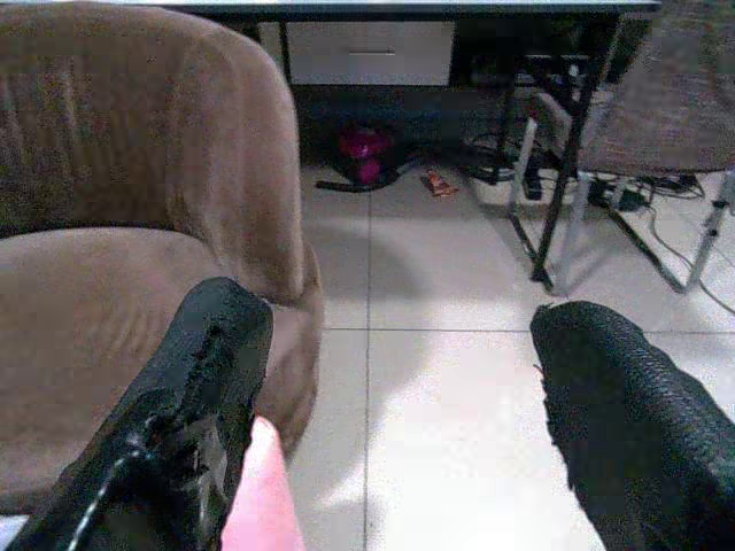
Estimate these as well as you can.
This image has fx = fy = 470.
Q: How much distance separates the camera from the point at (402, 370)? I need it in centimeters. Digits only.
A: 105.4
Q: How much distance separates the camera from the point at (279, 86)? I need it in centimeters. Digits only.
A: 68.5
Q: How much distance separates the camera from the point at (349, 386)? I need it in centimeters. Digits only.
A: 102.2
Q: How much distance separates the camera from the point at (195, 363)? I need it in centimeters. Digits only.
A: 6.9
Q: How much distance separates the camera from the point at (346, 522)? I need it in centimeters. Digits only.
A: 80.4
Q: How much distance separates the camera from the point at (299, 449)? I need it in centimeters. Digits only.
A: 90.2
